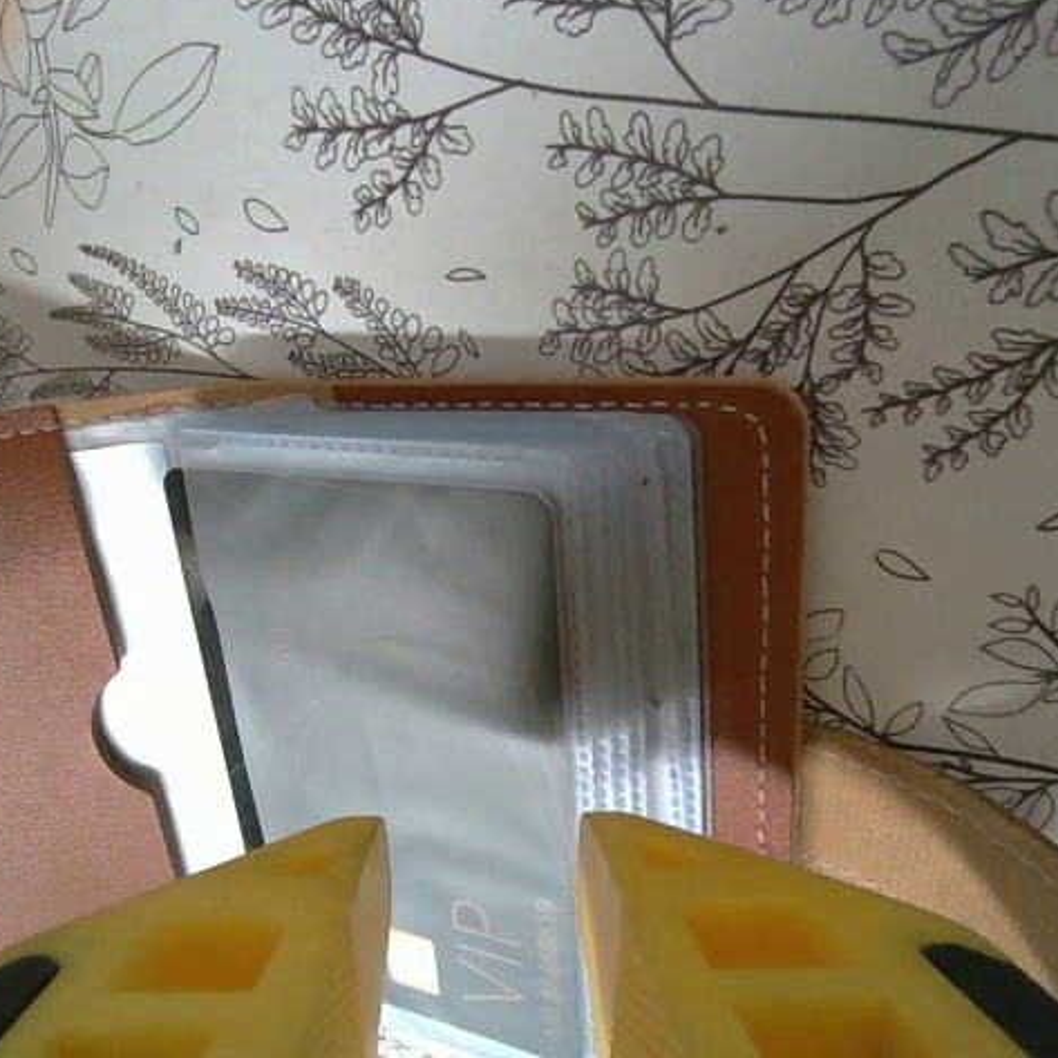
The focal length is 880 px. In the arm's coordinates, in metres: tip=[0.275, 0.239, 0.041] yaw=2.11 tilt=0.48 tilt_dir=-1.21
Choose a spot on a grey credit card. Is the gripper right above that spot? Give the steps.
Grey credit card: at (401, 656)
Going straight down, the gripper lands at: (541, 773)
Offset right in the picture ≈ -0.019 m
Offset up in the picture ≈ 0.013 m
Picture right, in the arm's axes = (cos(yaw), sin(yaw)) = (cos(2.11), sin(2.11)) = (-0.513, 0.858)
Picture up, in the arm's axes = (-sin(yaw), cos(yaw)) = (-0.858, -0.513)
Move = offset right × picture right + offset up × picture up = -0.019 × (-0.513, 0.858) + 0.013 × (-0.858, -0.513) = (-0.001, -0.023) m
Target = tip + move = (0.275, 0.239) + (-0.001, -0.023) = (0.274, 0.216) m
Length of the move = √((-0.001)² + (-0.023)²) = 0.023 m
Lined up (within 0.02 m)? 0.023 ≥ 0.02, so no
